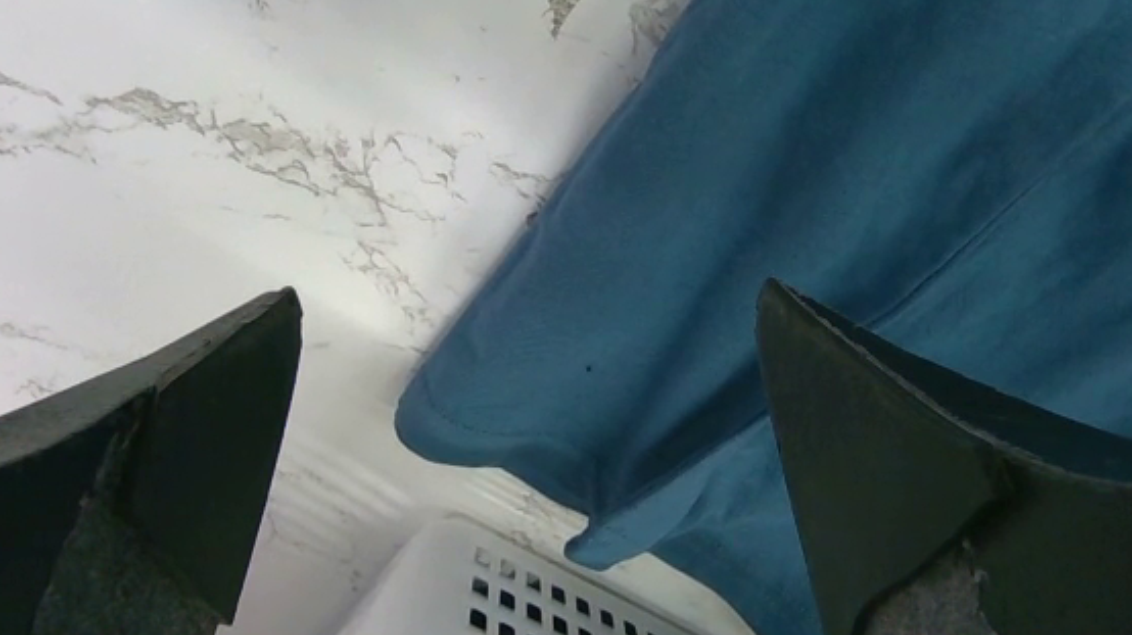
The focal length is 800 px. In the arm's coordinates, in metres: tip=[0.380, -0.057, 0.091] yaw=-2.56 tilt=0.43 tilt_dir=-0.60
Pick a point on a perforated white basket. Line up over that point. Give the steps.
Perforated white basket: pixel (468, 613)
Where the gripper would land: (575, 147)
Gap right in the picture ≈ -0.026 m
Gap up in the picture ≈ -0.143 m
Picture right, in the arm's axes = (cos(yaw), sin(yaw)) = (cos(-2.56), sin(-2.56)) = (-0.836, -0.549)
Picture up, in the arm's axes = (-sin(yaw), cos(yaw)) = (0.549, -0.836)
Move = gap right × picture right + gap up × picture up = -0.026 × (-0.836, -0.549) + (-0.143) × (0.549, -0.836) = (-0.057, 0.134) m
Target = tip + move = (0.380, -0.057) + (-0.057, 0.134) = (0.323, 0.077) m
Length of the move = √((-0.057)² + 0.134²) = 0.146 m
Lined up already (within 0.02 m)? 0.146 ≥ 0.02, so no
